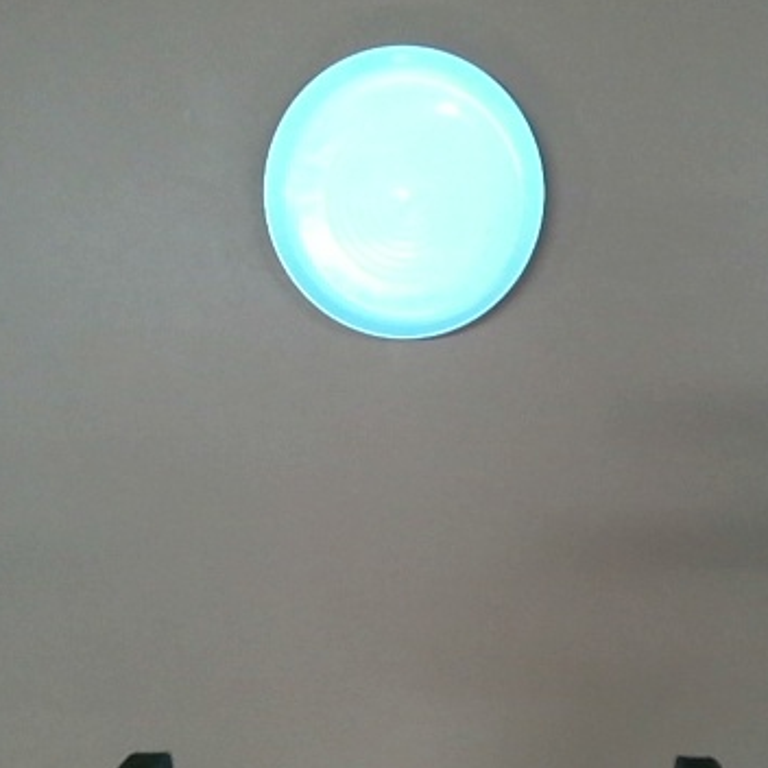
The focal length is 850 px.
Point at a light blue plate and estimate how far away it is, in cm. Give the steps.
Pixel: (404, 169)
Endpoints: (404, 46), (404, 337)
Apparent size = 337 - 46 = 291 px
True size ≈ 18.4 cm
Depth = focal length × true size / apparent size = 850 × 18.4 / 291 = 53.7 cm
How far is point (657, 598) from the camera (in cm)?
62.0
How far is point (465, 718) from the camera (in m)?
0.644
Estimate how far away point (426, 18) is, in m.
0.549
